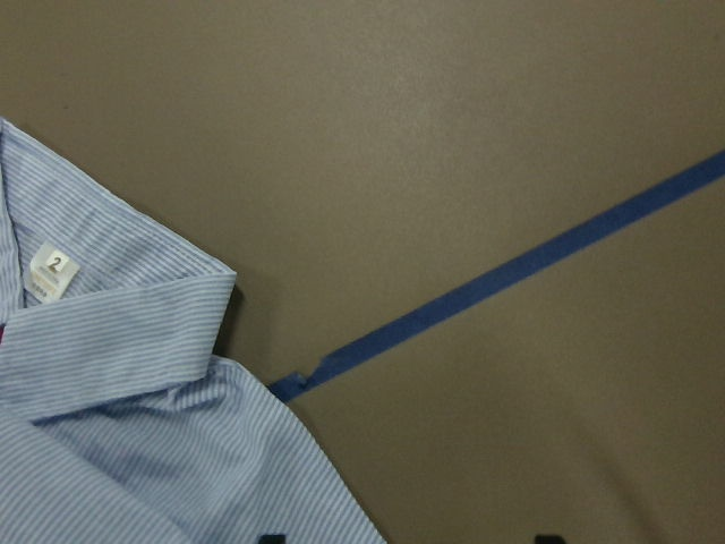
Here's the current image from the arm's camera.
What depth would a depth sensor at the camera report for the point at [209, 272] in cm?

about 22.9 centimetres

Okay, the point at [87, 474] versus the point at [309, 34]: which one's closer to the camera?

the point at [87, 474]

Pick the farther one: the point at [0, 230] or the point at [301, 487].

the point at [0, 230]

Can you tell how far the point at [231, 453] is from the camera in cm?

about 20.6 centimetres

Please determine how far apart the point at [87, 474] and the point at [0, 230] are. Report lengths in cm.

about 13.1 centimetres

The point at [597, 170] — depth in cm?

about 22.4 centimetres

